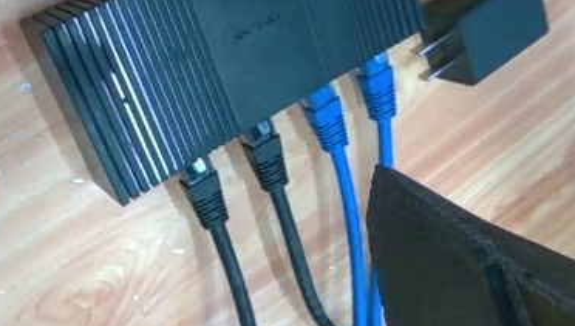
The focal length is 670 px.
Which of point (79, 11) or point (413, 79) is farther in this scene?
point (413, 79)

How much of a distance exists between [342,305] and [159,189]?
0.387 ft

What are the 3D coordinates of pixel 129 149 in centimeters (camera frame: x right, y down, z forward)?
(-5.2, -0.4, 21.4)

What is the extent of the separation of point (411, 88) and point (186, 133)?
0.130m

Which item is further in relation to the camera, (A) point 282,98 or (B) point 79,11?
(A) point 282,98

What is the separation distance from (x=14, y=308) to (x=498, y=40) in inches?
9.05

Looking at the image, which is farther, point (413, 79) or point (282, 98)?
point (413, 79)

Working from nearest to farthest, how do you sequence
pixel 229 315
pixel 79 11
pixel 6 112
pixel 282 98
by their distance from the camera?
pixel 79 11 → pixel 6 112 → pixel 282 98 → pixel 229 315

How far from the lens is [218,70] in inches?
8.83

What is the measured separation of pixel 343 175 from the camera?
0.286 meters

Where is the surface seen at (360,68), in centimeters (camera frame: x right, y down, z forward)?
(2.9, -3.9, 27.8)

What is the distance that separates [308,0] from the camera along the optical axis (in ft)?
0.778

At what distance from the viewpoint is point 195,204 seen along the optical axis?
249 mm

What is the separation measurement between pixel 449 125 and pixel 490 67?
3.8 centimetres

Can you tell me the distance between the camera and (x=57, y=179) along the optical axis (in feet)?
0.762

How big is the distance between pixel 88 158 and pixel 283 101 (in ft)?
0.237

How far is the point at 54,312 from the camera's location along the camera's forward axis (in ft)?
0.810

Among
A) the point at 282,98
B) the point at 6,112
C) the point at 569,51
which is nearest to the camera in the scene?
the point at 6,112

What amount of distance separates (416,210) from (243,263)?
173 mm

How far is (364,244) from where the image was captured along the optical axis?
1.062 feet

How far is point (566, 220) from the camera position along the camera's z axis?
0.408m

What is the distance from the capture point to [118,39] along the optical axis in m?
0.201

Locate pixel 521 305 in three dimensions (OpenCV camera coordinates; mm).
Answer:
(29, 18, 92)
